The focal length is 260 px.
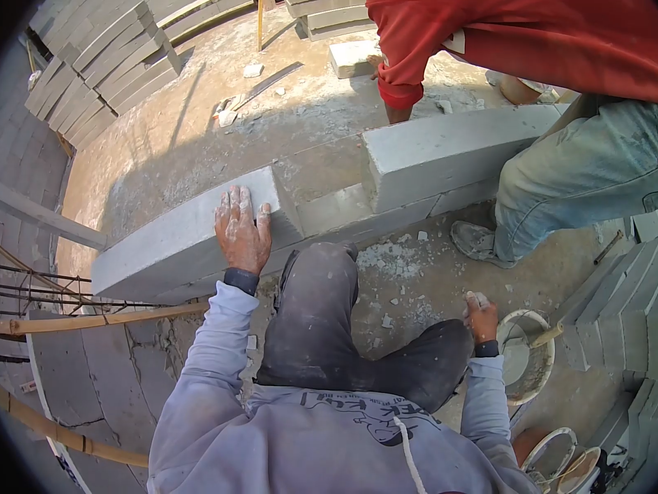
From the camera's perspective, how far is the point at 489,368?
34.6 cm

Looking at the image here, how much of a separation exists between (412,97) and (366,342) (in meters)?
0.698

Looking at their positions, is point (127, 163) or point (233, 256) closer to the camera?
point (233, 256)

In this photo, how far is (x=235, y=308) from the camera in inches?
14.16

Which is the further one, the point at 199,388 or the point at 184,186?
the point at 184,186

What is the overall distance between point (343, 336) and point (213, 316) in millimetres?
218

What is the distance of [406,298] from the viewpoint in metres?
0.761

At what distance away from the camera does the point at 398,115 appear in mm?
584

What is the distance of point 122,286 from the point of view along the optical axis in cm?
52.5

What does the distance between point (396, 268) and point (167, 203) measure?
0.945 metres

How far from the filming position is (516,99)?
0.764 m

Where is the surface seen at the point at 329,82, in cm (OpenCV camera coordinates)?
(-0.9, -71.7, 94.2)

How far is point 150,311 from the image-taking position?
0.498 metres

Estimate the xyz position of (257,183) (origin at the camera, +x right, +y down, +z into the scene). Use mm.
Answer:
(-129, -114, 434)

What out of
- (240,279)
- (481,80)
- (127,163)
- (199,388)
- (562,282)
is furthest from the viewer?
(127,163)

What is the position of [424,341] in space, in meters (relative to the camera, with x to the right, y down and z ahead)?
(0.213, 0.215, 0.516)

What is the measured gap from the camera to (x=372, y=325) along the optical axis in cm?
74.9

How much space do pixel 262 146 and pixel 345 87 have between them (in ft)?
1.422

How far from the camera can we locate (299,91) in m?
0.947

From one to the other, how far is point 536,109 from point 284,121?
88.0 cm

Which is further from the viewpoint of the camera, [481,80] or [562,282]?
[481,80]

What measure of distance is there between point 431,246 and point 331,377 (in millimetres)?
555

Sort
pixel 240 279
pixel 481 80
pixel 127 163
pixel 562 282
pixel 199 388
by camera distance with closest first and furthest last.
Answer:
1. pixel 199 388
2. pixel 240 279
3. pixel 562 282
4. pixel 481 80
5. pixel 127 163
